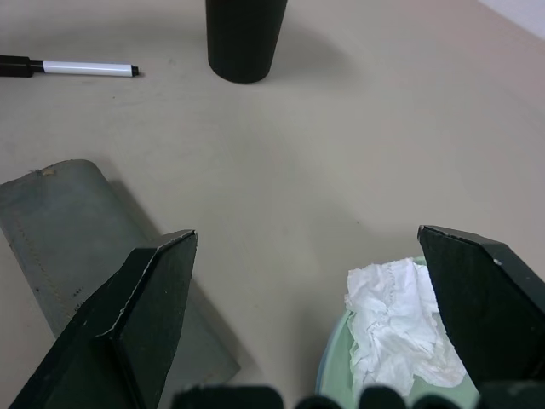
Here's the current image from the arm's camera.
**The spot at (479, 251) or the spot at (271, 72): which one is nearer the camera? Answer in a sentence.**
For the spot at (479, 251) versus the spot at (271, 72), closer to the camera is the spot at (479, 251).

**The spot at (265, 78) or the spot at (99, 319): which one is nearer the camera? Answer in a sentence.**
For the spot at (265, 78) versus the spot at (99, 319), closer to the camera is the spot at (99, 319).

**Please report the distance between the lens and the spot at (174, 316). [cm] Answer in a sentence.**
The spot at (174, 316) appears at a camera distance of 7.7 centimetres.

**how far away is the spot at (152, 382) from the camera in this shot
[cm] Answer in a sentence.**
Looking through the camera, the spot at (152, 382) is about 6.5 centimetres away.

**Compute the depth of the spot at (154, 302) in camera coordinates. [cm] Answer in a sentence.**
The spot at (154, 302) has a depth from the camera of 6.6 centimetres.

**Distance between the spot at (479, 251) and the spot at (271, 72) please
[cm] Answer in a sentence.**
Going straight from the spot at (479, 251) to the spot at (271, 72) covers 22.7 centimetres.

